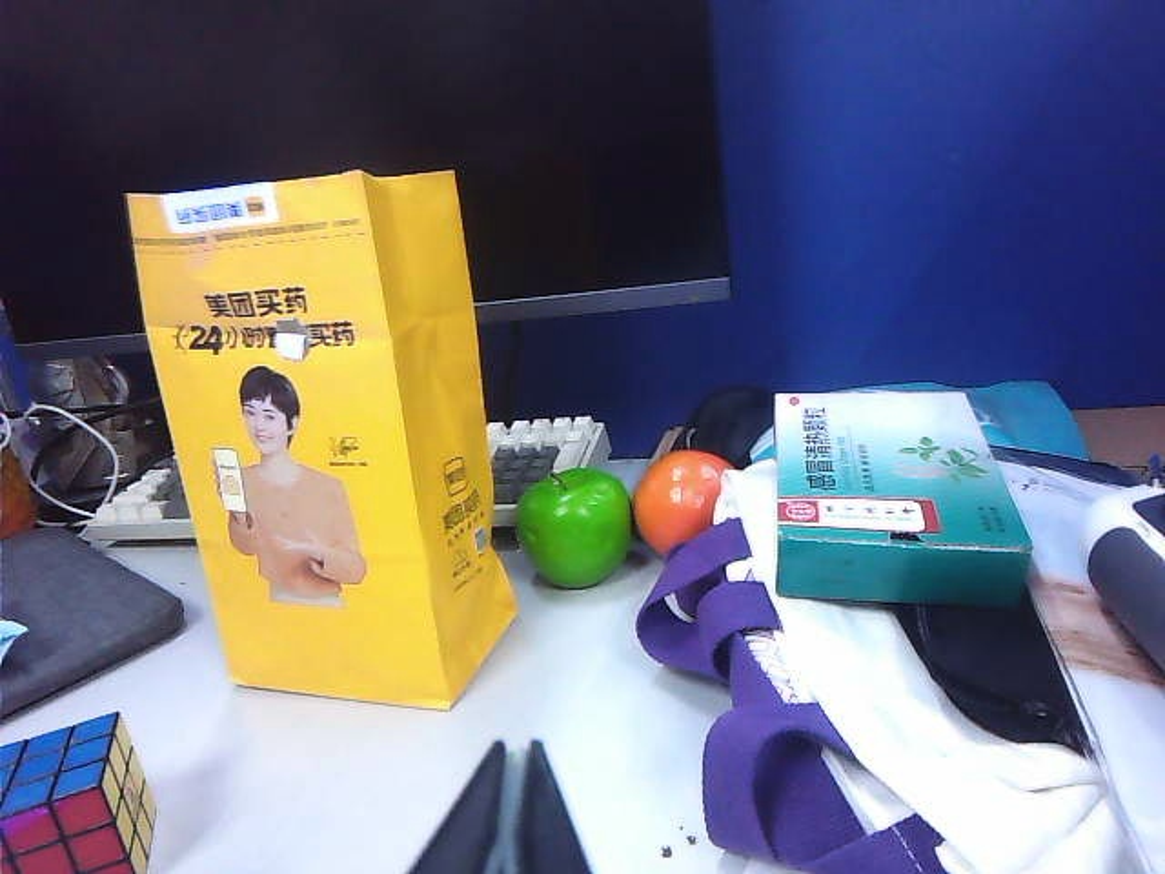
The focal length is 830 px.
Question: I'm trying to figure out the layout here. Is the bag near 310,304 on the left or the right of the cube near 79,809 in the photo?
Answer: right

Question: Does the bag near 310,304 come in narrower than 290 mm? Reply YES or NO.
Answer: YES

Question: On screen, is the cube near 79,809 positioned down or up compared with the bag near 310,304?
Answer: down

